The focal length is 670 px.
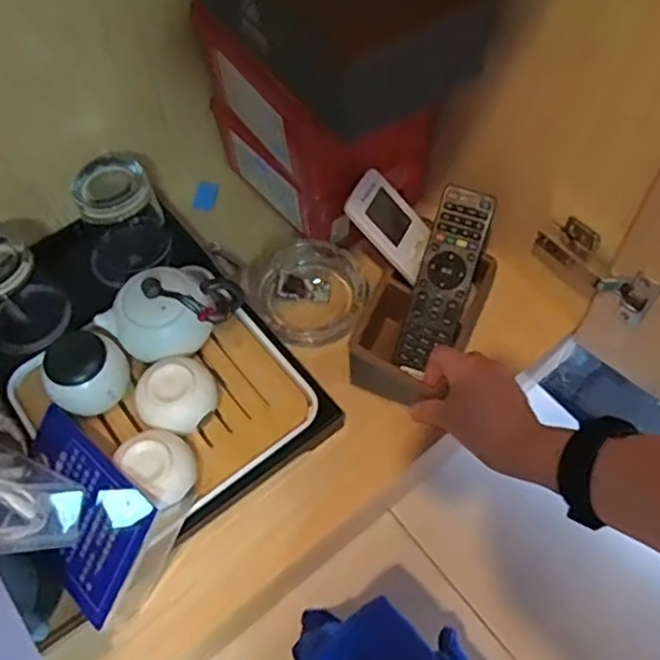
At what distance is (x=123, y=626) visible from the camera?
1.680 feet

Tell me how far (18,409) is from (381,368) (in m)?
0.31

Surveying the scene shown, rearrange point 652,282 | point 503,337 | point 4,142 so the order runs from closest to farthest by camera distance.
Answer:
point 652,282, point 4,142, point 503,337

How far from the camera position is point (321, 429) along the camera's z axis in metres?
0.57

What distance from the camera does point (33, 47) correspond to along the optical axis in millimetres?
531

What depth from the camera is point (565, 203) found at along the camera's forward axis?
55.6cm

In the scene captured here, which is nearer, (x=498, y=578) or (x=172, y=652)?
(x=172, y=652)

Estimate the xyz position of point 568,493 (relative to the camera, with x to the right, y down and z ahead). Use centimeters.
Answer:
(15.4, 10.6, 43.5)

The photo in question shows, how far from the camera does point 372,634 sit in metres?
0.40

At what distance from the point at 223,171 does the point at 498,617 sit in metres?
0.53

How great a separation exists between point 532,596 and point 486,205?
0.34m

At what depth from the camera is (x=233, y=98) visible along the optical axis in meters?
0.62

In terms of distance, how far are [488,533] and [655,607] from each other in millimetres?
146

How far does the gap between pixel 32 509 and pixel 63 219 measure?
0.30 meters

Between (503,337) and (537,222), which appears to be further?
(503,337)

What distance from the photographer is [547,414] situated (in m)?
0.68

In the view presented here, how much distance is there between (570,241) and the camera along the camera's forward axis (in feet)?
1.86

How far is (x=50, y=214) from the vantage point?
0.65 metres

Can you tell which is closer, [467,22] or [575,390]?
[467,22]

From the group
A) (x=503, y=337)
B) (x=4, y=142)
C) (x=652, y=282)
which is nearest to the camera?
(x=652, y=282)

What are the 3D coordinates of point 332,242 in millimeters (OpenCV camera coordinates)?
(3, -86, 658)

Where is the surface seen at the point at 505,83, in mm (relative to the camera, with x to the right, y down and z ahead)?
(141, -198, 540)

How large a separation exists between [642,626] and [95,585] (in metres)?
0.44
